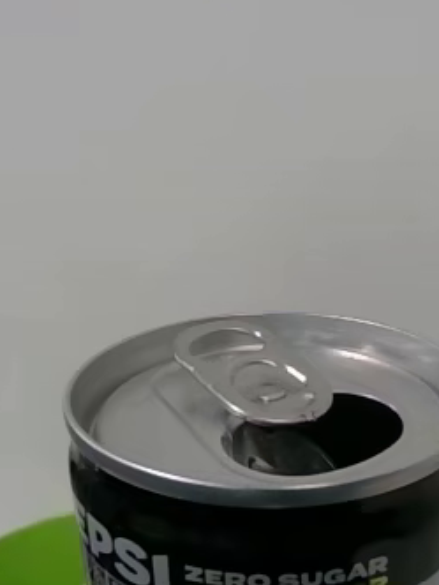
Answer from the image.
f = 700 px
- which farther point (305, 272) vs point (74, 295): point (74, 295)
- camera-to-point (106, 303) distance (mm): 522
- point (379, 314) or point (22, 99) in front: point (379, 314)
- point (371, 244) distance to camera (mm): 369
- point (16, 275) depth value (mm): 591
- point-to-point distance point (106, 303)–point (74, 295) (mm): 37
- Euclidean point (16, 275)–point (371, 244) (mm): 333
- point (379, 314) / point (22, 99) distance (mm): 323
